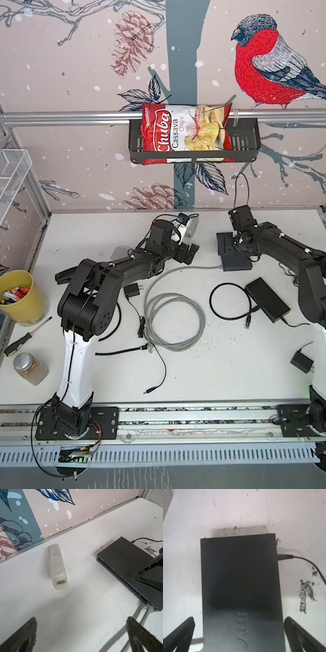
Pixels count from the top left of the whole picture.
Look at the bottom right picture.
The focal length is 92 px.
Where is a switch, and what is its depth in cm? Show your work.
Location: (239, 576)
Edges: (202, 596), (280, 592)
Span in the image = sqrt((280 - 202)^2 + (596 - 592)^2) = 78 px
Physical span ≈ 10.2 cm
Distance = focal length * physical span / span in the image = 92 * 10.2 / 78 = 12.0 cm
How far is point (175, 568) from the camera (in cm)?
14.7
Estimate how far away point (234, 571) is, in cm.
12.1
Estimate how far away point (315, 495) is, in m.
0.152
